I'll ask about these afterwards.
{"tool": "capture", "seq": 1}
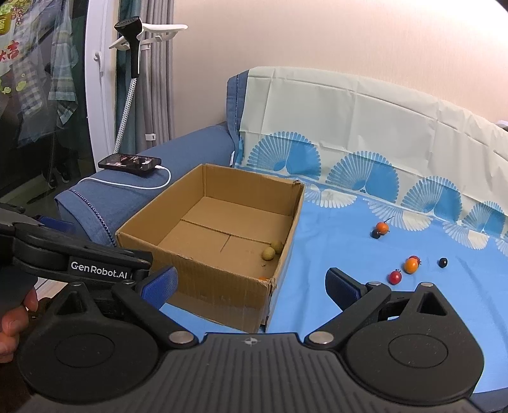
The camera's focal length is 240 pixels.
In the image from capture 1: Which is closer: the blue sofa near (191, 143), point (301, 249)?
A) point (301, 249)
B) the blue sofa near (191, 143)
A)
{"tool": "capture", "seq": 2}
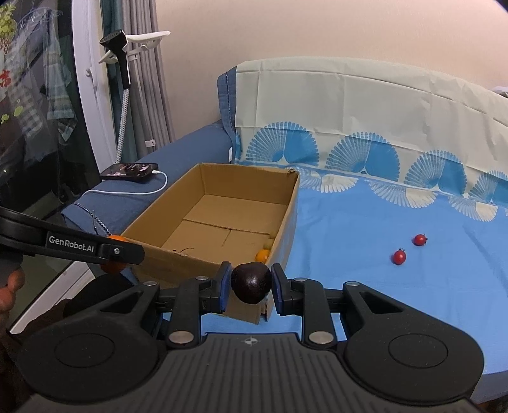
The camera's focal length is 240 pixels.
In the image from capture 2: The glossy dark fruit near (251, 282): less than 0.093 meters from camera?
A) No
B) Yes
A)
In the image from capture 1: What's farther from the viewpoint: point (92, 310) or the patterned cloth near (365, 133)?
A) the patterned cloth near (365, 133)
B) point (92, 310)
A)
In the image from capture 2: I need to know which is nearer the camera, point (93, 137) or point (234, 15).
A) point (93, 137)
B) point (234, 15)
B)
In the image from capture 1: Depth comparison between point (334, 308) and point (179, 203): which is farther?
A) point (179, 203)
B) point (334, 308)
A)
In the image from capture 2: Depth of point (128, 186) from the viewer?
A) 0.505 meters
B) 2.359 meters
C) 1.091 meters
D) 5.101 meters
A)
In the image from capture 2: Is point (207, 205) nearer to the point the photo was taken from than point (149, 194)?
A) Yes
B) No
B)
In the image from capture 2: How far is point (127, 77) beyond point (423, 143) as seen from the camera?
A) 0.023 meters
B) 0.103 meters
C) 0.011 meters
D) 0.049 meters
B)
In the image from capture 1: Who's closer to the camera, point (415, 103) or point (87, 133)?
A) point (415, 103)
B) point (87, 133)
A)
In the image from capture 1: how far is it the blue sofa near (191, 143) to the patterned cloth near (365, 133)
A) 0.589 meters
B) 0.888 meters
A)
